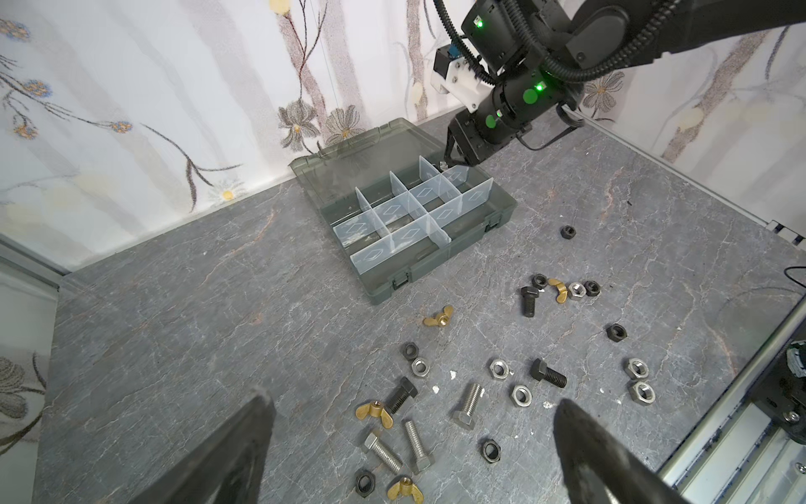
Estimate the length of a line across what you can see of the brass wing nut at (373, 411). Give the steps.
True size ≈ 4.6 cm
Edges: (358, 407), (392, 418)
Apparent size = √((392 - 358)² + (418 - 407)²) = 36 px
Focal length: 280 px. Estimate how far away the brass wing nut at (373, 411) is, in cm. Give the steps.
Distance from the camera = focal length · true size / apparent size = 280 · 4.6 / 36 = 35.8 cm
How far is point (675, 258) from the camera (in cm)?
47.6
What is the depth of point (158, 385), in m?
0.391
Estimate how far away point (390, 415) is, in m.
0.360
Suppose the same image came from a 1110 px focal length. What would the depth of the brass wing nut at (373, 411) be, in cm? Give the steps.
Distance from the camera = focal length · true size / apparent size = 1110 · 4.6 / 36 = 141.8 cm
